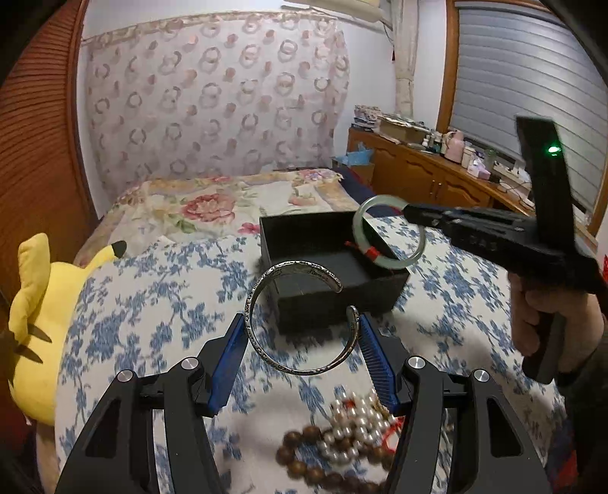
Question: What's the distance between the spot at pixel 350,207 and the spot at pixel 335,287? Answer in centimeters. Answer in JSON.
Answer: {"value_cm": 100.7}

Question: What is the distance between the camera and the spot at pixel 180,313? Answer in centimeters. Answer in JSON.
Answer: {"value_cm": 22.1}

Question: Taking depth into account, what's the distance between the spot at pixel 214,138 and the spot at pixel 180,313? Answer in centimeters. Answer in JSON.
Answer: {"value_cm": 188.9}

